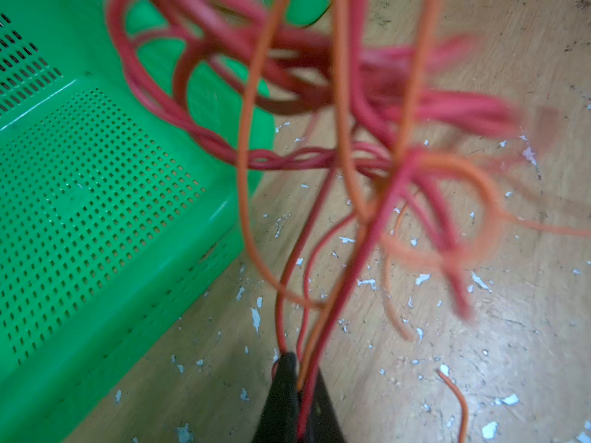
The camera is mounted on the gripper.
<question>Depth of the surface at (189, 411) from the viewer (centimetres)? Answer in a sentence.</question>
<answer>Measured from the camera, the surface at (189, 411) is 14.6 centimeters away.</answer>
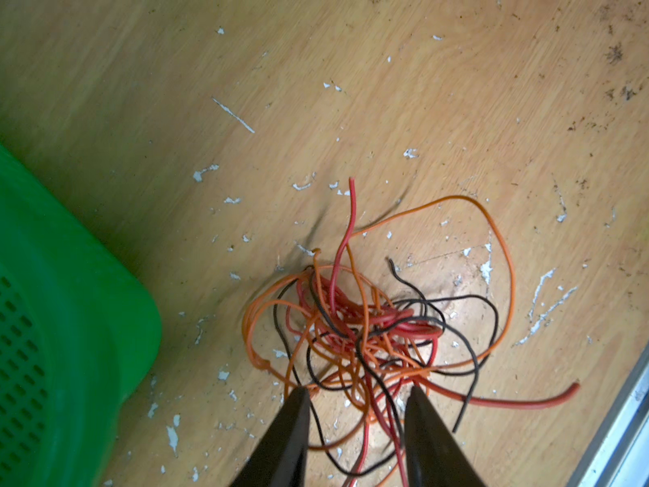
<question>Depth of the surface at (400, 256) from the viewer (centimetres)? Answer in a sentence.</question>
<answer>Measured from the camera, the surface at (400, 256) is 17.0 centimeters away.</answer>
